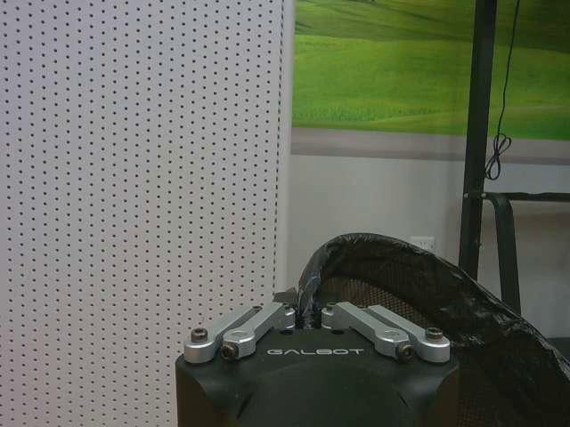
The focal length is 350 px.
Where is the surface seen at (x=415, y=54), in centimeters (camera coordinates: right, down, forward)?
(41.7, -53.4, 113.0)

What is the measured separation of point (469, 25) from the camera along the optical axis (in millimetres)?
1143

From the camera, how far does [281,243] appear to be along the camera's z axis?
1.959 ft

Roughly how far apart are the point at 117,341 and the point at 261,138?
1.340 ft

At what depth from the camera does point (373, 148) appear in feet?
3.728

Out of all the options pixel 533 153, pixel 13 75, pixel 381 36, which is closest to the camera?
pixel 13 75

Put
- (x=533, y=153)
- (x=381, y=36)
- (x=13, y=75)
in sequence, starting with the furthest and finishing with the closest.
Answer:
(x=533, y=153) → (x=381, y=36) → (x=13, y=75)

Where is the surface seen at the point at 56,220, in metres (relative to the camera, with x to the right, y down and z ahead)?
(-0.362, 0.002, 0.547)

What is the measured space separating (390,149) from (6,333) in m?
1.062

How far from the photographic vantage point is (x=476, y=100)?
102.5 cm

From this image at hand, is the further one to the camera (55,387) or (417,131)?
(417,131)

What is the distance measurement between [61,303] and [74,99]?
32.4 centimetres

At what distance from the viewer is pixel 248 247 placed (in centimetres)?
58.5

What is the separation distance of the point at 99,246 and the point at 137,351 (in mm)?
184

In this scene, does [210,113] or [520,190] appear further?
[520,190]

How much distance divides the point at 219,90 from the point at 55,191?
30.3 cm

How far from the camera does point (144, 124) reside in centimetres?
55.2

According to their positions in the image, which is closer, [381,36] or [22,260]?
[22,260]

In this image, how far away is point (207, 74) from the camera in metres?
0.558

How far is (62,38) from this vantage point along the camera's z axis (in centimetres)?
52.9

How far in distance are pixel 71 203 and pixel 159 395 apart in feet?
1.138

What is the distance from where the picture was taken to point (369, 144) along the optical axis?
3.718ft

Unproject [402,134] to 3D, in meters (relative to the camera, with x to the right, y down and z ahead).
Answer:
(0.377, -0.275, 1.144)
